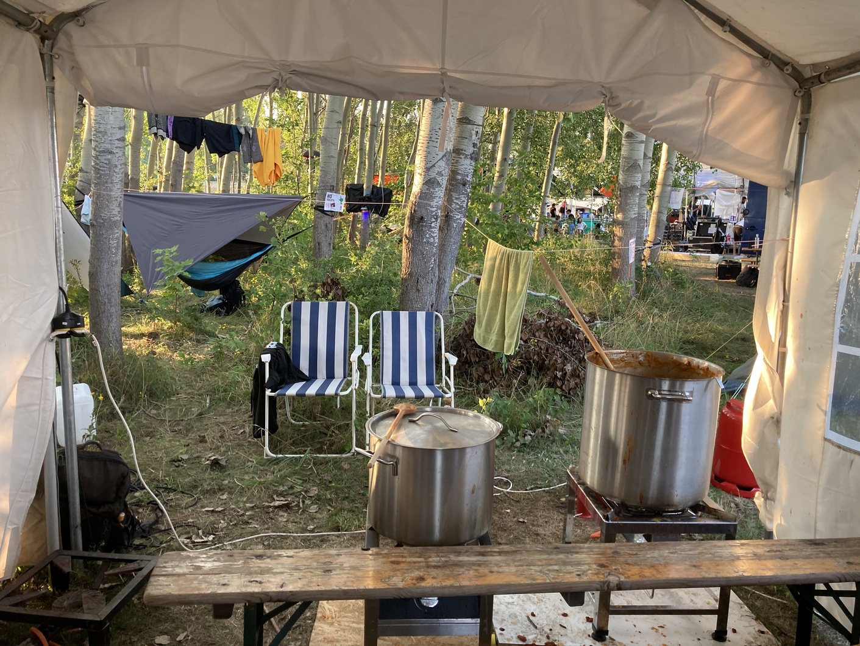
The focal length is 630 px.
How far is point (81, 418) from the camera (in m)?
3.771
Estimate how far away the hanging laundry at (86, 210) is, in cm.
800.8
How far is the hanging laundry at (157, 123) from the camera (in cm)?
797.5
